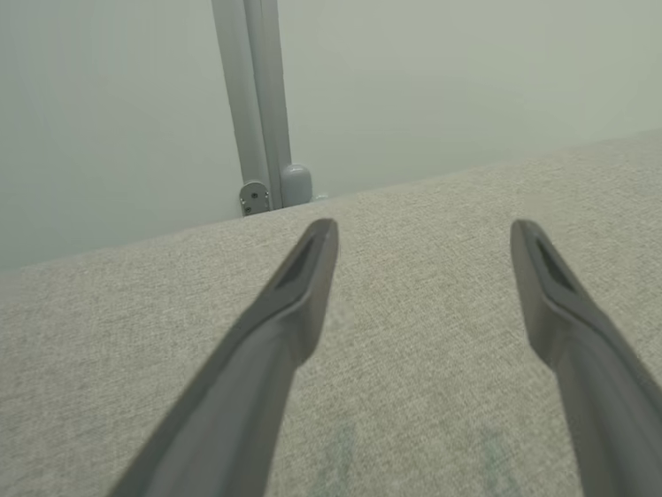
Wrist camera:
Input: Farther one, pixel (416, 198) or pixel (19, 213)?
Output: Pixel (19, 213)
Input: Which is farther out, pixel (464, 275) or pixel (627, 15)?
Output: Pixel (627, 15)
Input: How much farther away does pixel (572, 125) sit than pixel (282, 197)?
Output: 115 mm
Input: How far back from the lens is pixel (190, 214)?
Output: 575 mm
